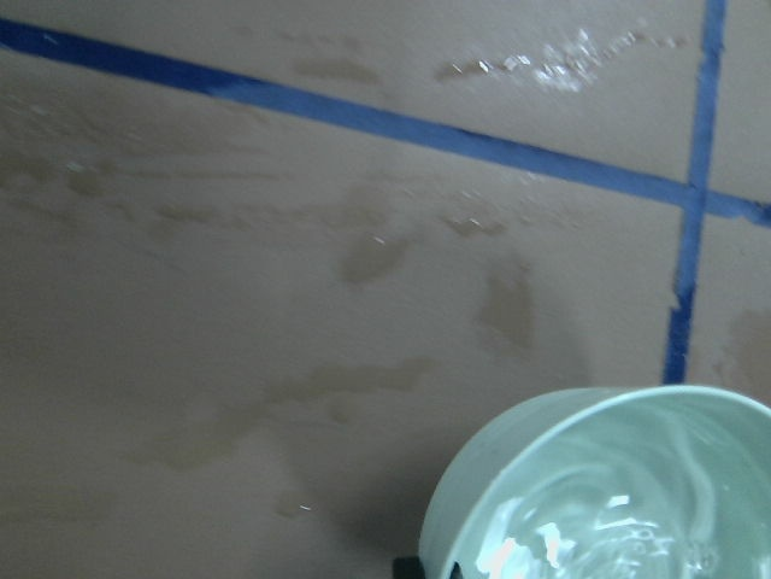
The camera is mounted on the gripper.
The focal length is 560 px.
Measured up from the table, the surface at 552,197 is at 0.0 cm.
